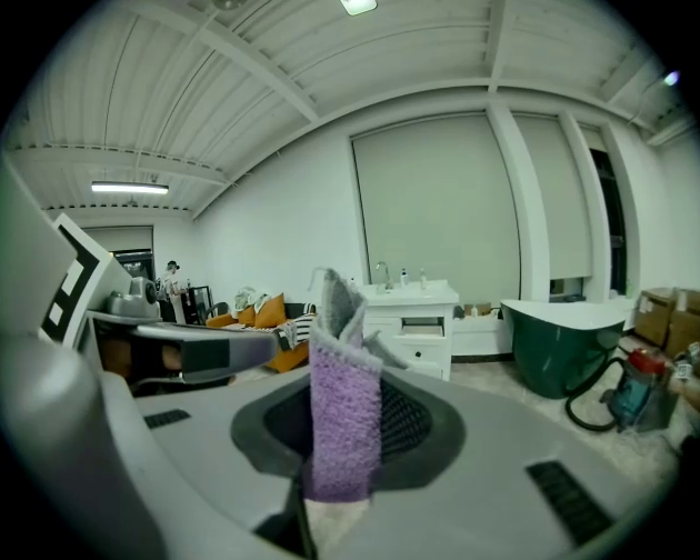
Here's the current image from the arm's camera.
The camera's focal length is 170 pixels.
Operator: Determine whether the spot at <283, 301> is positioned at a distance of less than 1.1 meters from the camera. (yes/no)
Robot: No.
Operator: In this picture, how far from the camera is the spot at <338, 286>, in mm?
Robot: About 102 millimeters.
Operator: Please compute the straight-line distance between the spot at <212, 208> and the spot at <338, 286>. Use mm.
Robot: I'd say 4112 millimeters.
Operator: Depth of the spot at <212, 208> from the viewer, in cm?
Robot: The camera is 273.4 centimeters from the spot at <212, 208>.
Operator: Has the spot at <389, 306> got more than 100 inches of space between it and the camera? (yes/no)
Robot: No.
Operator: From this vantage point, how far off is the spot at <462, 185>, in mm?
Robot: It's roughly 1318 millimeters from the lens.
